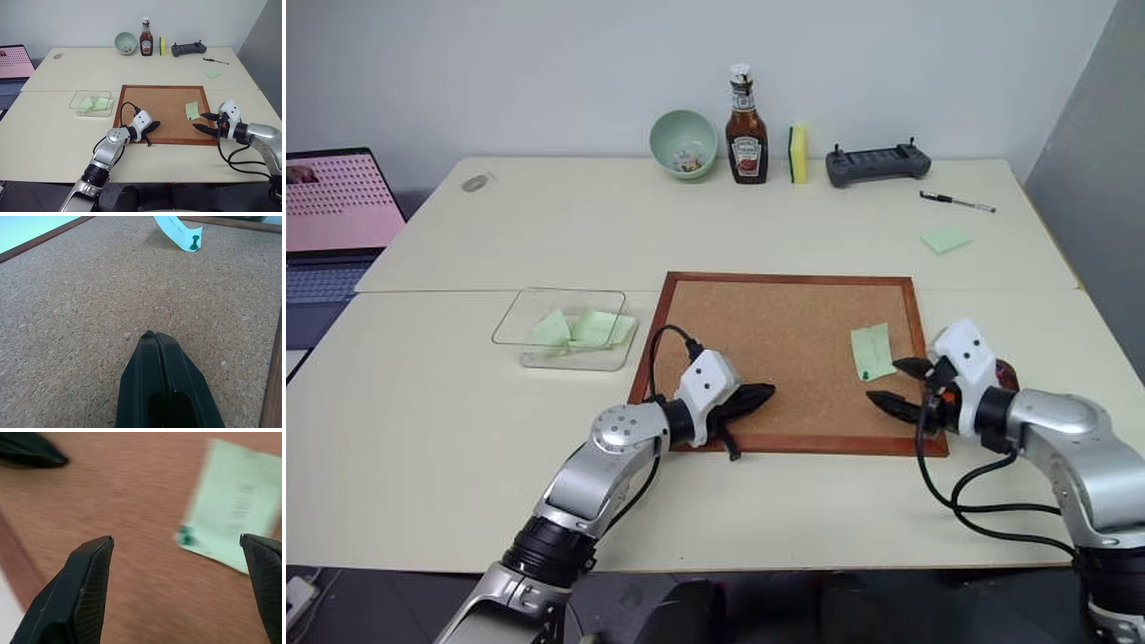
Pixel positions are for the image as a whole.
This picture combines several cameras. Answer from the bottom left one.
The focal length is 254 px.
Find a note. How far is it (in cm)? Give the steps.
Pixel: (242, 504)
Edges: (214, 559), (257, 451)
Apparent span = √((257 − 214)² + (559 − 451)²) = 116 px
Physical span ≈ 7.1 cm
Distance = focal length × physical span / apparent span = 254 × 7.1 / 116 = 15.5 cm
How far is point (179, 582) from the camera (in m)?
0.153
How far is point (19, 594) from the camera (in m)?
0.153
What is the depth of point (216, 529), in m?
0.170
